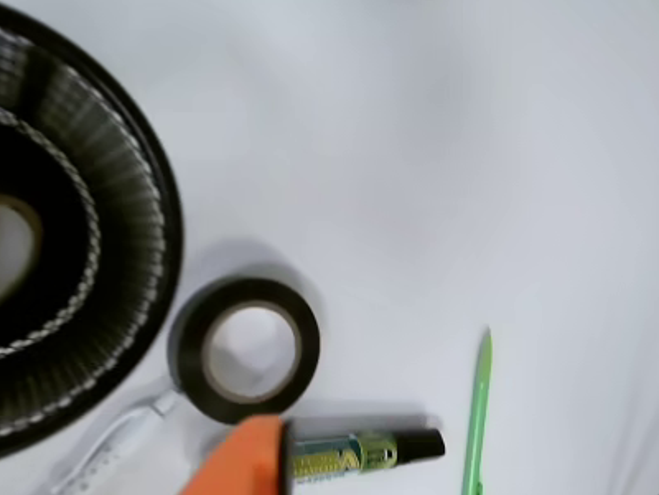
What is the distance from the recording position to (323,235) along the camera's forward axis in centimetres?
26.4

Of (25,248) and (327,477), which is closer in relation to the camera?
(25,248)

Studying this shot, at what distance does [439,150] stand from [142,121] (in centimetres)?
20.2

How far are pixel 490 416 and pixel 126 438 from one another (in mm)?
207

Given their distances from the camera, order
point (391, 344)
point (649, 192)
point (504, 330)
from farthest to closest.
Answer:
point (649, 192), point (504, 330), point (391, 344)

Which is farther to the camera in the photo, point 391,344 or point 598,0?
point 598,0

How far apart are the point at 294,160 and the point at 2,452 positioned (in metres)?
0.172

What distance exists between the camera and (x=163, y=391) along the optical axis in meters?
0.227

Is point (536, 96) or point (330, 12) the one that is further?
point (536, 96)

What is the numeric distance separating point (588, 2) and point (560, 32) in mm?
34

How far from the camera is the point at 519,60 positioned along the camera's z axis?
0.327 m

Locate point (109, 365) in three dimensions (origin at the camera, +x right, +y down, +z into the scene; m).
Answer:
(-0.049, 0.026, 0.125)

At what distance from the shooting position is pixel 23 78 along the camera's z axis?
5.55 inches

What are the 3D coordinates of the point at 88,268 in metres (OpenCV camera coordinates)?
(-0.087, 0.008, 0.207)

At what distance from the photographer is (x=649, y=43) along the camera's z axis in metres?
0.390

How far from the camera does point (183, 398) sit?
23.2 centimetres

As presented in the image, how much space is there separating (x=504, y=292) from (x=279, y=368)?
15.4 cm

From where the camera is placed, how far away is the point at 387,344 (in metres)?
0.284

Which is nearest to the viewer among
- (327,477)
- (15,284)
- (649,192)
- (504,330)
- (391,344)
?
(15,284)

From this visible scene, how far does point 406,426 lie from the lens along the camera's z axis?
29.1cm

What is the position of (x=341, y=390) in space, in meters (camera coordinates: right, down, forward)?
(0.006, 0.070, 0.270)

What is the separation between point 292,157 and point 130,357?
0.148 meters

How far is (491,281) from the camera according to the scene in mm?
321
